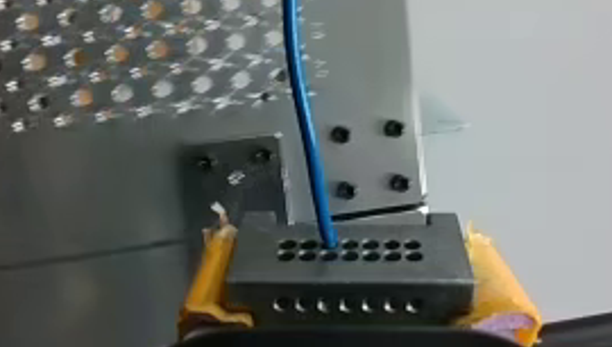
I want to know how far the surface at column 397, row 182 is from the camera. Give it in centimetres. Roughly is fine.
37 centimetres
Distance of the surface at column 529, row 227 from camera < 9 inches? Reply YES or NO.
NO
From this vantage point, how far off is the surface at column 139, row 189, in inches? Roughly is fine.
14 inches
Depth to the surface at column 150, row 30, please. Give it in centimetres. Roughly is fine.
35 centimetres
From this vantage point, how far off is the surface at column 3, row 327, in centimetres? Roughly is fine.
36 centimetres
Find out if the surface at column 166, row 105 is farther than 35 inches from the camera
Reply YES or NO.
NO
